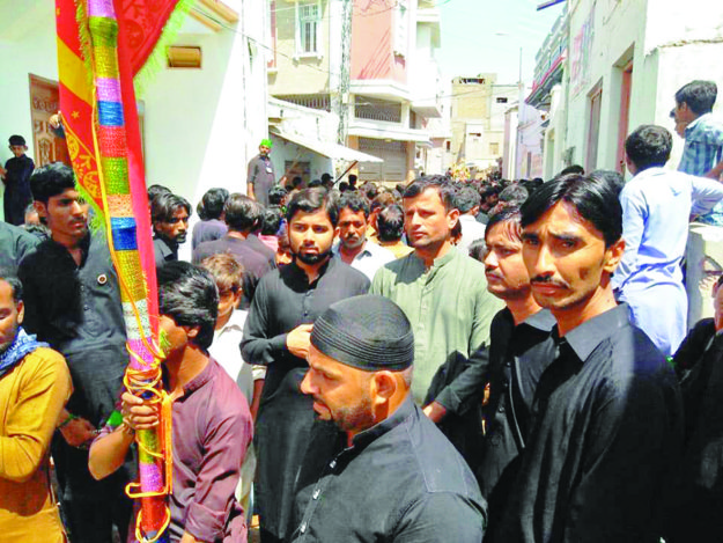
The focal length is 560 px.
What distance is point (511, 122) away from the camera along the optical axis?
33875mm

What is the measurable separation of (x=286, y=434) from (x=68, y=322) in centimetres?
123

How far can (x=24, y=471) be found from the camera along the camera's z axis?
2.02 meters

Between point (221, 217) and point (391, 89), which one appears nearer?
point (221, 217)

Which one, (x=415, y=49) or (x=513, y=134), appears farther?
(x=513, y=134)

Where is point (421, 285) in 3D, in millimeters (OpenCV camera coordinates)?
(295, 68, 2736)

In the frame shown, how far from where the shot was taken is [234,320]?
3018mm

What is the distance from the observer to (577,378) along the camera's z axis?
1431 millimetres

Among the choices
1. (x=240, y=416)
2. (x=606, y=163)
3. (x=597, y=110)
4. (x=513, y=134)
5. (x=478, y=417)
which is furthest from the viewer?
(x=513, y=134)

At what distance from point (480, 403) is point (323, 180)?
9.25m

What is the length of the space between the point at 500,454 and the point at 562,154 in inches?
529

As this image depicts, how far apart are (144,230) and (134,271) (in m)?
0.12

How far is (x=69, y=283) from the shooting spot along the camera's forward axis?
278 cm

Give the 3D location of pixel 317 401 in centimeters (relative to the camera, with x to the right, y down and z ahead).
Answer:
(-12, 36, 155)

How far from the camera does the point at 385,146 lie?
26094 millimetres

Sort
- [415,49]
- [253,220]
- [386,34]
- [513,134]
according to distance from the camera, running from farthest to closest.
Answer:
[513,134]
[415,49]
[386,34]
[253,220]

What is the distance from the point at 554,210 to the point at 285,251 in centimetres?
290

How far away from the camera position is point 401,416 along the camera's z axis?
149 cm

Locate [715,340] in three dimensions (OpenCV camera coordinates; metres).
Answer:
(1.24, 0.24, 1.95)

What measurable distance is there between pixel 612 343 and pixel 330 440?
947 mm

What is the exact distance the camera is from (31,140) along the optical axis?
710 cm

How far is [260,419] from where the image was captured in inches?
105
